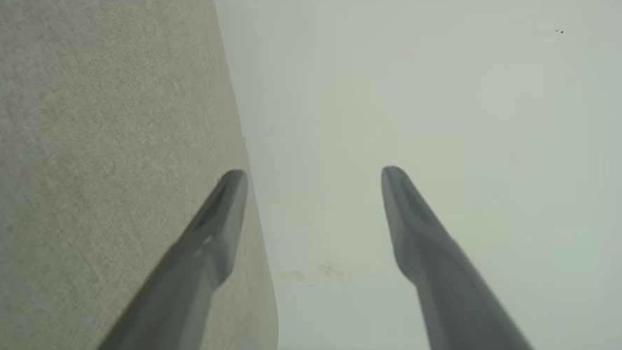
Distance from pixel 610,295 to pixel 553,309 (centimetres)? 16.6
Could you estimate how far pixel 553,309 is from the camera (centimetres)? 99.4
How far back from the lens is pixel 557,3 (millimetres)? 521
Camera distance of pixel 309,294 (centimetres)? 102.9
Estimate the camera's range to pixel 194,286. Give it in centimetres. 7.3
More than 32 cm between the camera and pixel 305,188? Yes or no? yes
